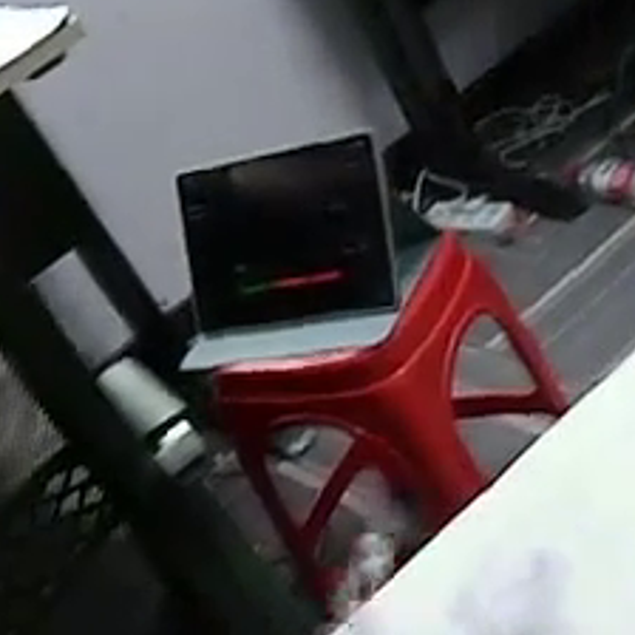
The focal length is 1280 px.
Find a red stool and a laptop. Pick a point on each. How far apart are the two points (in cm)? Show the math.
Red stool: at (386, 398), depth ≈ 129.9 cm
Laptop: at (287, 231), depth ≈ 132.6 cm
Difference in the image plane ≈ 20.3 cm
Depth difference = 132.6 - 129.9 = 2.7 cm
Total distance = sqrt(difference in the image plane^2 + depth difference^2) = sqrt(20.3^2 + 2.7^2) = 20.5 cm
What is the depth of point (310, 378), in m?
1.30
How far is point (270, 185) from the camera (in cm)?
132.4
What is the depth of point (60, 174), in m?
1.74
